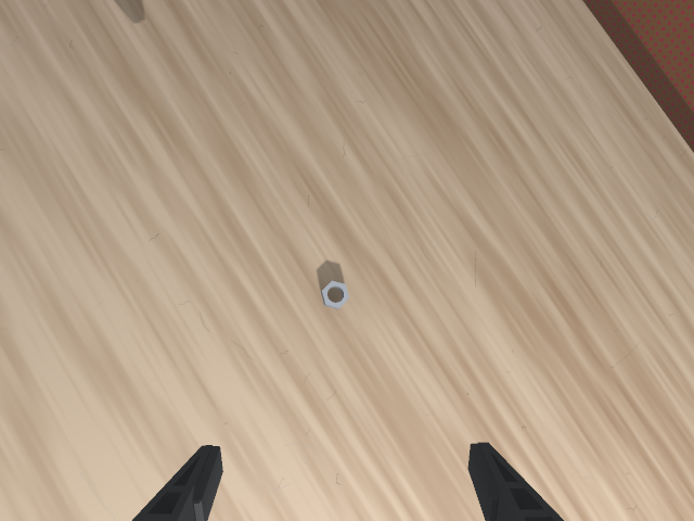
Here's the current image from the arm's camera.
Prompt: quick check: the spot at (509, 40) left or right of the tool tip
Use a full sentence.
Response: The lateral correction needed for the spot at (509, 40) is to the right.

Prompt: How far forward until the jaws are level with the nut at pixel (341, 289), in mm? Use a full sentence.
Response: Only counting the approach direction, the nut at pixel (341, 289) is forward of the fingertip plane by 120 mm.

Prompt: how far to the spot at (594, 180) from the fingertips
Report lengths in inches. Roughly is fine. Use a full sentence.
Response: The separation between the fingertips and the spot at (594, 180) measures 9 in.

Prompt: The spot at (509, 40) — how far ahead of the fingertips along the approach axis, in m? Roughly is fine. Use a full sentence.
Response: To be level with the spot at (509, 40), the gripper must still advance 0.22 m.

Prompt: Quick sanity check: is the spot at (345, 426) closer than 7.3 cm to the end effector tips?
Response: No

